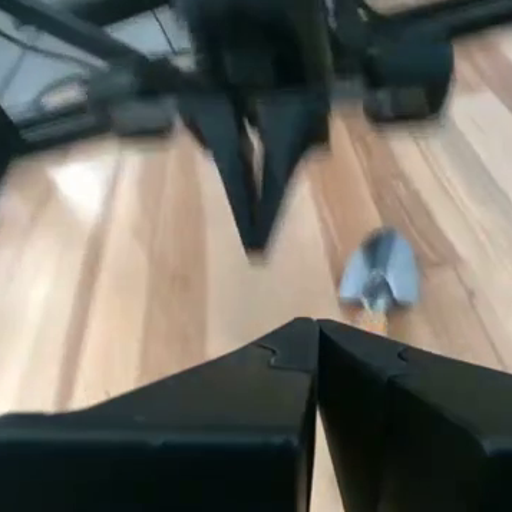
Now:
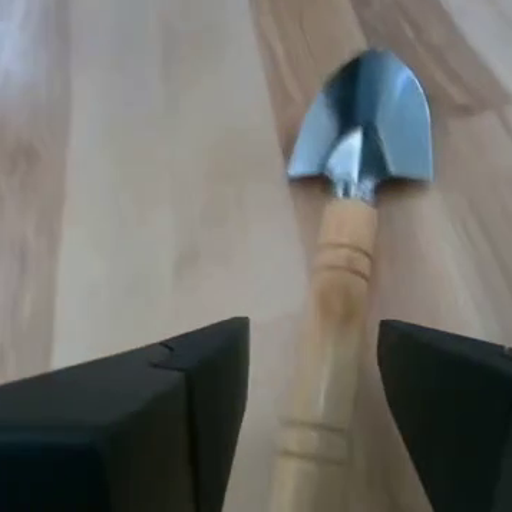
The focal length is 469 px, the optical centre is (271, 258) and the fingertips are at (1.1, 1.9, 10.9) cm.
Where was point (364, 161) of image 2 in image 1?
[380, 291]
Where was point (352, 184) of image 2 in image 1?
[374, 302]
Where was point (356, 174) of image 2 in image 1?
[376, 297]
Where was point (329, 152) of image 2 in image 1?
[362, 284]
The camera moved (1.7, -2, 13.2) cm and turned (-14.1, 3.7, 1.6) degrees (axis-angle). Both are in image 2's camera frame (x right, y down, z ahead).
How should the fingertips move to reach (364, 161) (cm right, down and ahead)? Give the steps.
Match in image 1: (380, 291)
Lens distortion: small
With the camera's turn undone = (380, 291) rotated by (14.1, -3.7, -1.6) degrees = (349, 172)
Disparity in x = 349 − 364 = -15 px
Pixels from centre = 349 − 271 = 78 px
Depth = (focal length × move right − pixels from centre × move ahead) / disparity = (469 × 1.7 − 78 × 13.2) / (-15) = (797.3 − 1029.6) / (-15) = -232.3 / (-15) = 15.5 cm
Right of the camera = (x − centre x) × depth / focal length = (364 − 271) × 15.5 / 469 = 3.1 cm
Down from the camera = (y − centre y) × depth / focal length = (161 − 258) × 15.5 / 469 = -3.2 cm
Offset = (right, down, depth) − fingertips = (3.1, -3.2, 15.5) − (1.1, 1.9, 10.9) = (2.0, -5.1, 4.6) cm
If I closed now, would that point be between the fingertips? no
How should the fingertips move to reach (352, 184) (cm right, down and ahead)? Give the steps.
Match in image 1: (374, 302)
Lens distortion: small
With the camera's turn undone = (374, 302) rotated by (14.1, -3.7, -1.6) degrees = (343, 184)
Disparity in x = 343 − 352 = -9 px, too small to triangulate
Depth by eye ≈ 14.8 cm
Right of the camera = (x − centre x) × depth / focal length = (352 − 271) × 14.8 / 469 = 2.6 cm
Down from the camera = (y − centre y) × depth / focal length = (184 − 258) × 14.8 / 469 = -2.3 cm
Offset = (right, down, depth) − fingertips = (2.6, -2.3, 14.8) − (1.1, 1.9, 10.9) = (1.5, -4.2, 3.9) cm
If I closed now, would that point be between the fingertips? no
